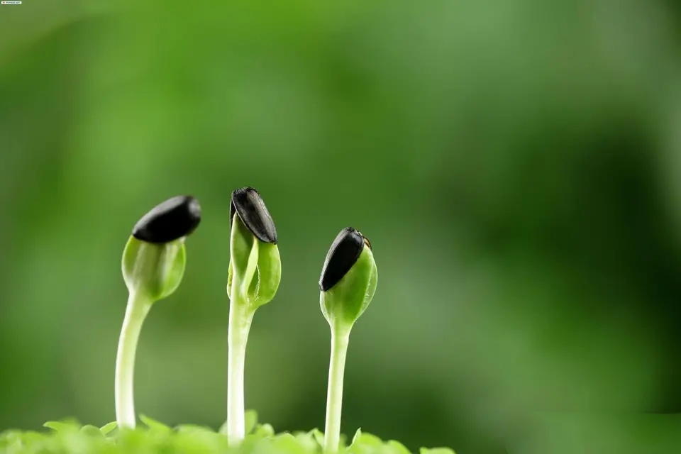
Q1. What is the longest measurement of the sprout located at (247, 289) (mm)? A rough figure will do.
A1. 44

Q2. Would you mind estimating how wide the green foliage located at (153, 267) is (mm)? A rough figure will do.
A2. 11

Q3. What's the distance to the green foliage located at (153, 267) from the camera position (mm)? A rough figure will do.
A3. 187

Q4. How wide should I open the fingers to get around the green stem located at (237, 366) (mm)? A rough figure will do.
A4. 3

